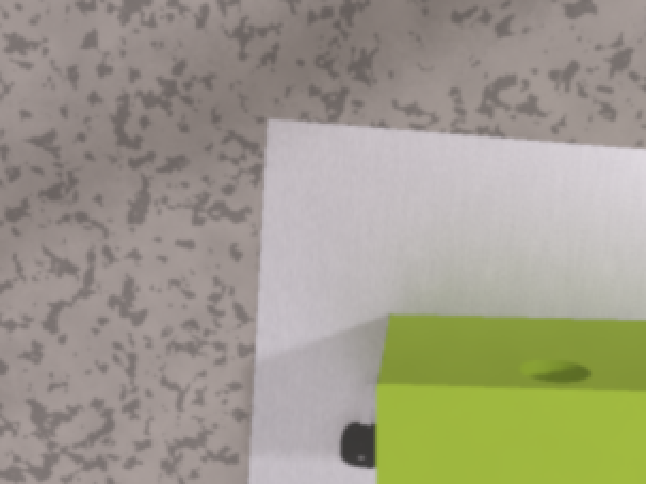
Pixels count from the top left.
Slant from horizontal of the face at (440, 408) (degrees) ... 0
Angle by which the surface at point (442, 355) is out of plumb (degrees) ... 0
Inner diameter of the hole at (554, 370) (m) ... 0.032
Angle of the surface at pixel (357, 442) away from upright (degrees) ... 90
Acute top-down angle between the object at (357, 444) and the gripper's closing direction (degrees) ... 84
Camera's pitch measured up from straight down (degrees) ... 12
